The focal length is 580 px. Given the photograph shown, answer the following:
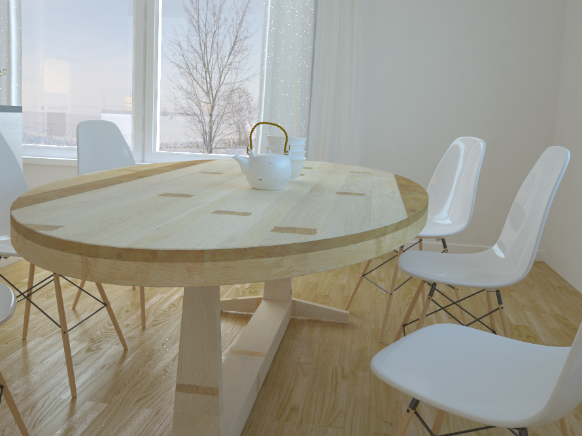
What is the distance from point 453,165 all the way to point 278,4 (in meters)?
2.06

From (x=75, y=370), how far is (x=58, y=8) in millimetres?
3391

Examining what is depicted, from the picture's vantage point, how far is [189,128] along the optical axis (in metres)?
4.52

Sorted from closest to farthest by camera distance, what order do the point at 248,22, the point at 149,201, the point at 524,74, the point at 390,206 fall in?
the point at 149,201
the point at 390,206
the point at 524,74
the point at 248,22

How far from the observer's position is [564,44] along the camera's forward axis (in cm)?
389

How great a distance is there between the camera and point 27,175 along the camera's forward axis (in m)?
4.68

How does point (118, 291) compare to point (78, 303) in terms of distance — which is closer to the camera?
point (78, 303)

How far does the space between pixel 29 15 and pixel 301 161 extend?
3.56 meters

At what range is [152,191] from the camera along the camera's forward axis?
1658 millimetres

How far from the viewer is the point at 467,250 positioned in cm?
426

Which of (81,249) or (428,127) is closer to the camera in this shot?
(81,249)

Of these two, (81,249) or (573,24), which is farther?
(573,24)

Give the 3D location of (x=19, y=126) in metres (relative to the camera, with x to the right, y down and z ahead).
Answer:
(-1.64, -0.55, 3.49)

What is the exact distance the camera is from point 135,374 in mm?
2152

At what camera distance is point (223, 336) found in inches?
100

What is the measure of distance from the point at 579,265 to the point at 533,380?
8.52ft

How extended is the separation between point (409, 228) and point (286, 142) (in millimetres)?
578

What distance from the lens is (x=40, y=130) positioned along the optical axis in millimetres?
4701

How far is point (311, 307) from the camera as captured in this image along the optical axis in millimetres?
2771

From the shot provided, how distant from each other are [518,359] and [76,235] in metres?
0.95

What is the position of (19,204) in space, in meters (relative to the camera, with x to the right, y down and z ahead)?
(-0.63, -0.03, 1.35)

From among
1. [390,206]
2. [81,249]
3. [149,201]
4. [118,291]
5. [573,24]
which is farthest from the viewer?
[573,24]

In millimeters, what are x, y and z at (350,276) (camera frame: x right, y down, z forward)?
(366, 358, 3570)
